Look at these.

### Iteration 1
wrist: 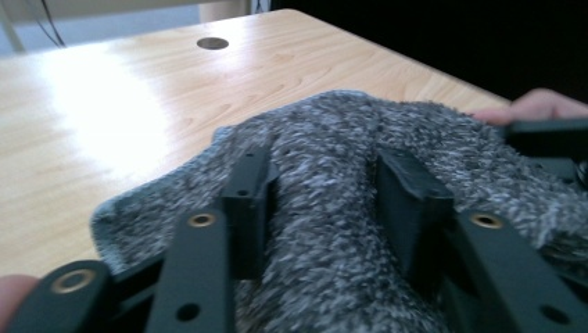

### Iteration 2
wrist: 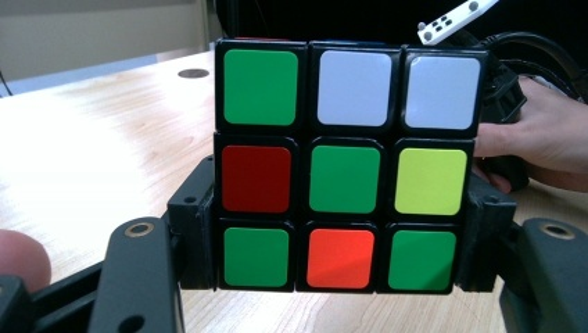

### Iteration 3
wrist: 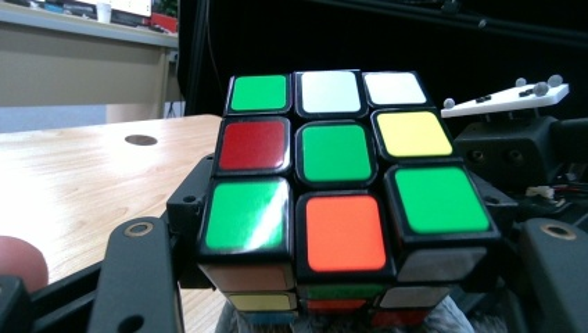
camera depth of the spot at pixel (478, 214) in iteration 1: 7.4 cm

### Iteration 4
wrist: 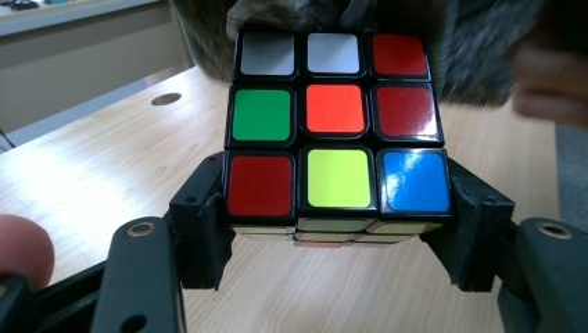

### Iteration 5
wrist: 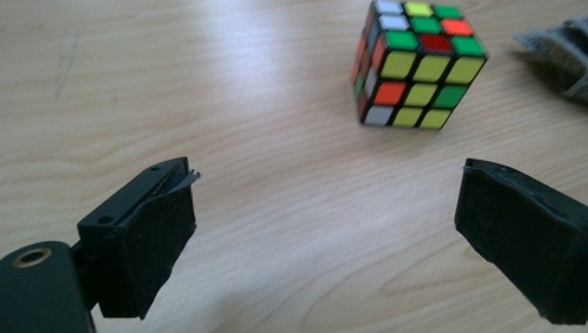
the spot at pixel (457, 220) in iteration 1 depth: 7.2 cm
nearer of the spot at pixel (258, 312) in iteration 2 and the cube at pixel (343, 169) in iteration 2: The cube at pixel (343, 169) in iteration 2
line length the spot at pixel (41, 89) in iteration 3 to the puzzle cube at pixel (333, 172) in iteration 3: 169.8 cm
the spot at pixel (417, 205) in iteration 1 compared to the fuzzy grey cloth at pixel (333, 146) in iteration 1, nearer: The spot at pixel (417, 205) in iteration 1
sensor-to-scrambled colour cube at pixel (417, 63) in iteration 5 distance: 16.4 cm
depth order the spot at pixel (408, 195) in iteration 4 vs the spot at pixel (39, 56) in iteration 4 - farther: The spot at pixel (39, 56) in iteration 4
